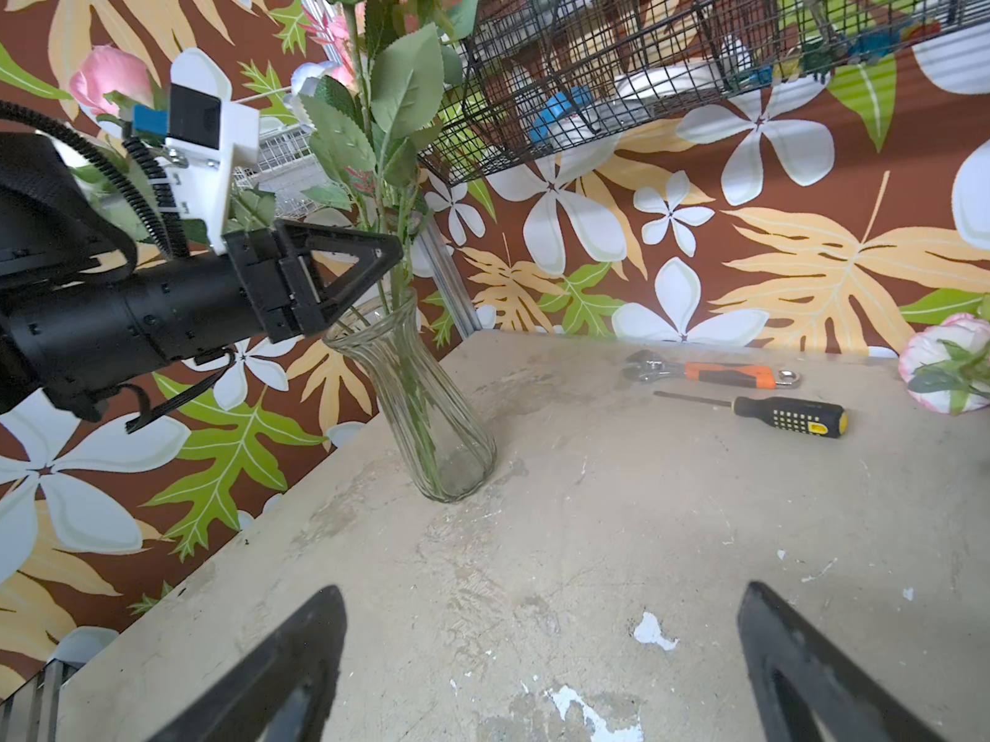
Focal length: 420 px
How far in front of the end effector tip, along its axis, is the vase (cm)? Format: JSON
Answer:
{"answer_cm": 30.8}
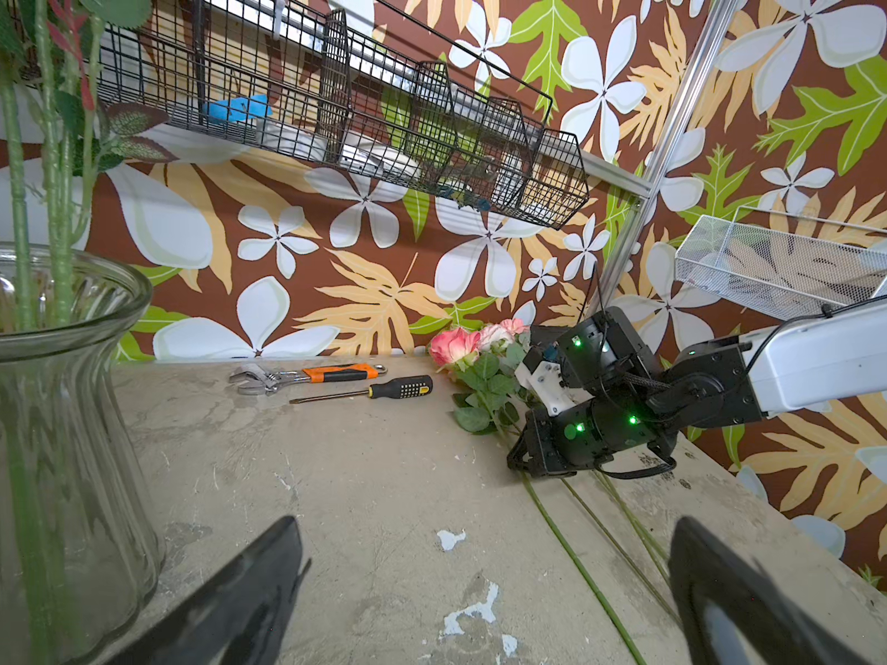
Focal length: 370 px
How far in front of the end effector tip, along its axis, is the vase (cm)? Format: JSON
Answer:
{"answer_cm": 6.6}
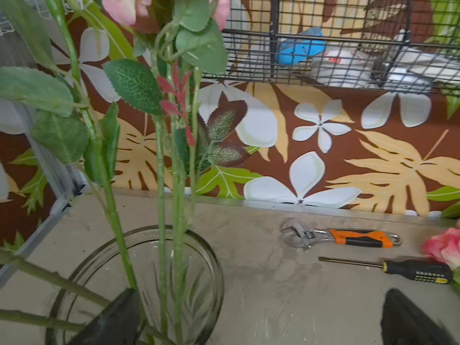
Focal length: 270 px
How far in front of the end effector tip, along its axis, is the screwdriver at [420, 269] (cm)? Format: JSON
Answer:
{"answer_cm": 21.8}
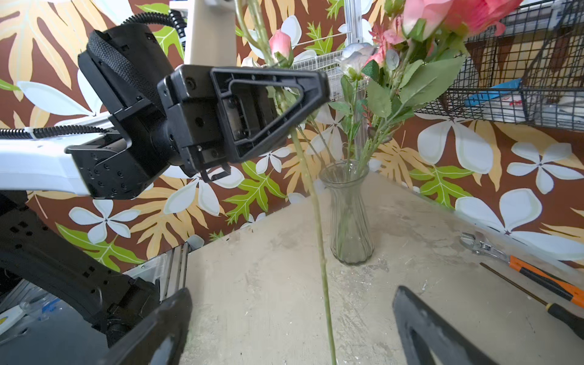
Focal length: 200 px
How far in front of the end effector tip, along its axis, is the stem at [331, 345] (cm)? Format: JSON
Answer:
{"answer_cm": 13.3}
